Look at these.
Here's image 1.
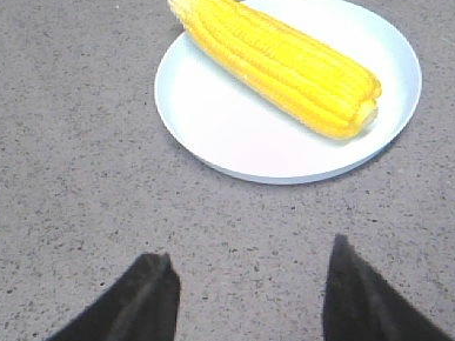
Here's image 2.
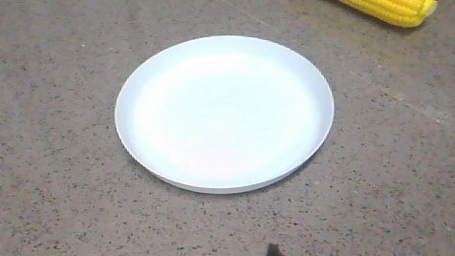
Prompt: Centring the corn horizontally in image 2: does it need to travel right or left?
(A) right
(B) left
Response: (B)

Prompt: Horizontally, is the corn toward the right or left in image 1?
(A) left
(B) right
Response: (B)

